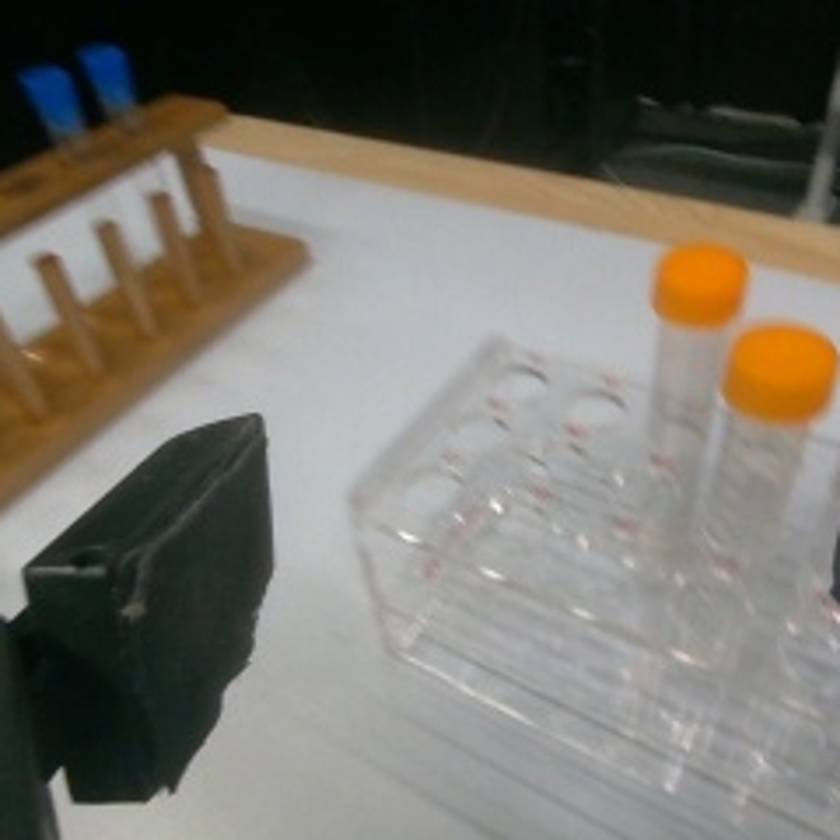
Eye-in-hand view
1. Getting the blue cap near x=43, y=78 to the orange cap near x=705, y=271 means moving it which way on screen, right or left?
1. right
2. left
1. right
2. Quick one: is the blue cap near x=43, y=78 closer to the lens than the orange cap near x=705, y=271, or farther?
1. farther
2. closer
1. farther
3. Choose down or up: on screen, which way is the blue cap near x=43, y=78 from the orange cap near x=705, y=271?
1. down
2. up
2. up
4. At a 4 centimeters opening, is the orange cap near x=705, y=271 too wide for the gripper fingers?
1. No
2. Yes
1. No
